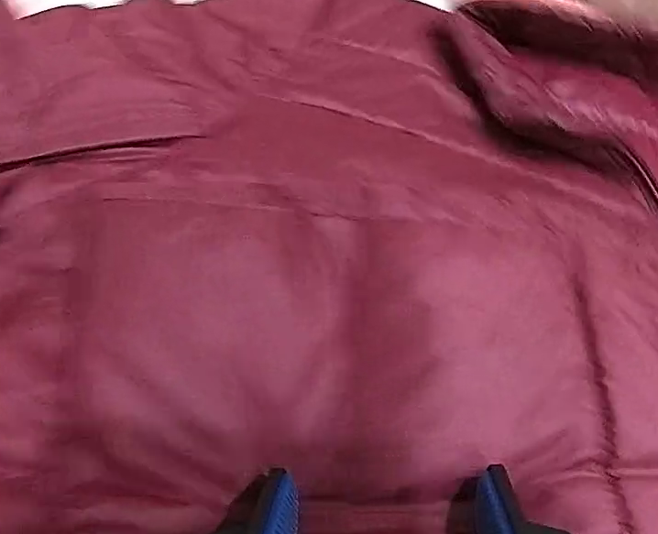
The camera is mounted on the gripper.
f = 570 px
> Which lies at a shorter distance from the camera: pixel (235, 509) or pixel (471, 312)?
pixel (235, 509)
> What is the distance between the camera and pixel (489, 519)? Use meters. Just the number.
0.092
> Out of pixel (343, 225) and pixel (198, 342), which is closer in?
pixel (198, 342)
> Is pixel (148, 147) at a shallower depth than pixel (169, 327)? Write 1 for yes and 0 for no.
0
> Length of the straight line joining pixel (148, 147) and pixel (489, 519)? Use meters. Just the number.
0.144
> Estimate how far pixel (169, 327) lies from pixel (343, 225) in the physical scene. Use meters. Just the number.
0.052
